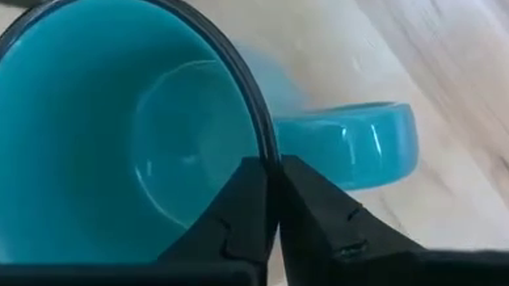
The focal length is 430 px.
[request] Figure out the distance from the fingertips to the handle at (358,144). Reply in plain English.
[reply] I'd put it at 2.7 cm.
